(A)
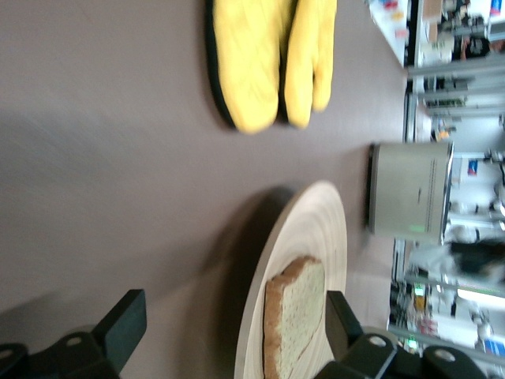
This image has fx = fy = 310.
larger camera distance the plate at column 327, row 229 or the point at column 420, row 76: The point at column 420, row 76.
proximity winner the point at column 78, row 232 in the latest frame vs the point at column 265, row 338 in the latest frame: The point at column 78, row 232 in the latest frame.
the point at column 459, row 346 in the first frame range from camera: 1.394 meters.
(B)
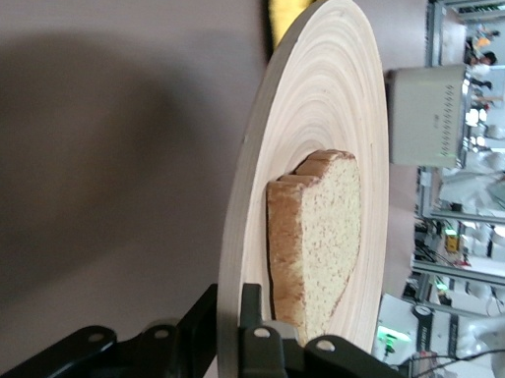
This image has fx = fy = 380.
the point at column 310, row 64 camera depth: 0.219 meters.
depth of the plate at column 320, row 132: 0.257 meters.
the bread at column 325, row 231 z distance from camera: 0.234 meters.
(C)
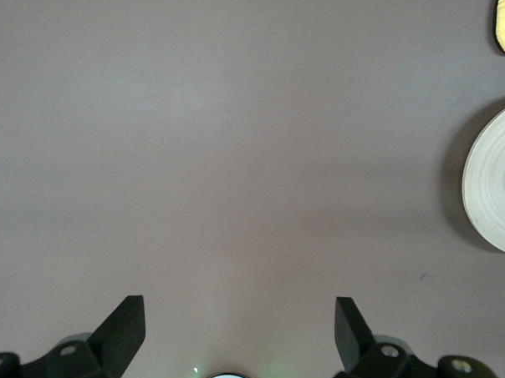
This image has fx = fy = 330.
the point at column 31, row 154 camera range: 0.632 meters.
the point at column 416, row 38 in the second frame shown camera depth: 1.305 meters.
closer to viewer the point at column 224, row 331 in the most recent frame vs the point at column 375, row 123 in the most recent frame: The point at column 375, row 123 in the most recent frame.
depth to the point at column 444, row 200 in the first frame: 0.676 meters.
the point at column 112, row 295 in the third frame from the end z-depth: 0.175 meters.
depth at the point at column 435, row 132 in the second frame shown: 0.900 meters.
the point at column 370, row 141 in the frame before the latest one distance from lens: 0.330 meters.
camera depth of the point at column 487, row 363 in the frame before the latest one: 0.999 meters.
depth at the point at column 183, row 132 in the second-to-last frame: 0.311 meters.
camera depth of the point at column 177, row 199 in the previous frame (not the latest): 0.313 meters.
